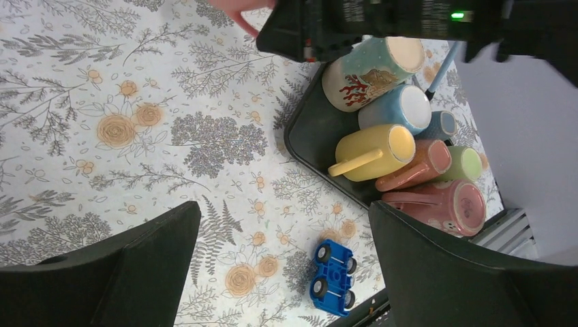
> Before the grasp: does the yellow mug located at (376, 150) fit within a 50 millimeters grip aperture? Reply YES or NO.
NO
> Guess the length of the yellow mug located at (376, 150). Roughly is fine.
~126 millimeters
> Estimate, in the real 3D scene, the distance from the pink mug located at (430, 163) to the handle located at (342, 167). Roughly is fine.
~133 millimeters
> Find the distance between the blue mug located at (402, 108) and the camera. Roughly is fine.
~444 millimeters
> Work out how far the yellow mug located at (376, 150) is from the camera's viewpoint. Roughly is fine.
~404 millimeters
